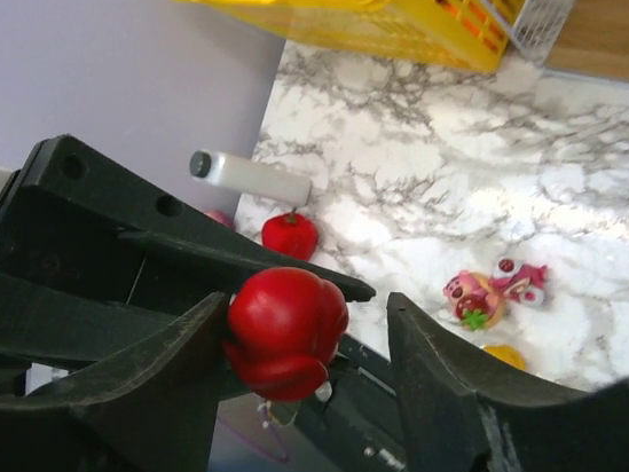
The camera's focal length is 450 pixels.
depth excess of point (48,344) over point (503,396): 7.4 cm
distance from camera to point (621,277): 38.7 cm
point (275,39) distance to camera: 82.2 cm
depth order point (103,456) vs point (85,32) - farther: point (85,32)
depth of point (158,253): 17.5 cm
